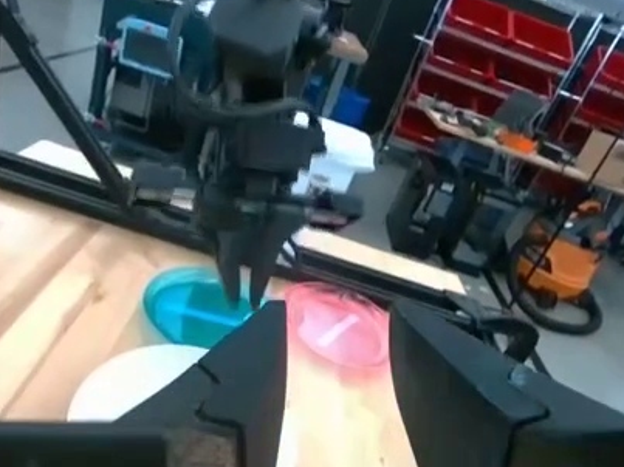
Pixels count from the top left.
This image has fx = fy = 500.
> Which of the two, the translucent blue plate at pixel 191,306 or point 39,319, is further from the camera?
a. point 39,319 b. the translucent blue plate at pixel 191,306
b. the translucent blue plate at pixel 191,306
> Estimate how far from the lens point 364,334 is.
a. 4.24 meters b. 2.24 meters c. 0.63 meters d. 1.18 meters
c. 0.63 meters
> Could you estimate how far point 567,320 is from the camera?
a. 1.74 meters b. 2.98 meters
b. 2.98 meters
